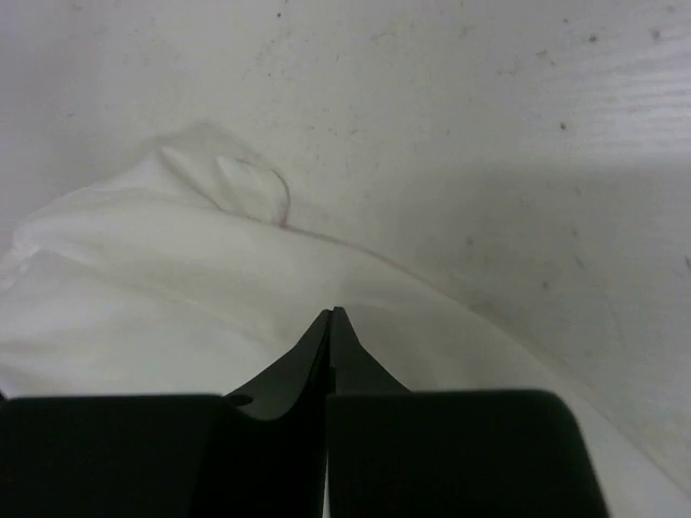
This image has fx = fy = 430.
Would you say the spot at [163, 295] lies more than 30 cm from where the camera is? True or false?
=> False.
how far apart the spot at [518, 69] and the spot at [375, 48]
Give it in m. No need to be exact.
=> Roughly 0.05 m.
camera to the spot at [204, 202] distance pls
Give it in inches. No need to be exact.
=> Roughly 7 in.
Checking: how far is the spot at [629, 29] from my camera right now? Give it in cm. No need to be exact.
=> Roughly 10 cm.
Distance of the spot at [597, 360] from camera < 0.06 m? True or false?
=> False.
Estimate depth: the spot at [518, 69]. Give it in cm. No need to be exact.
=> Roughly 12 cm.
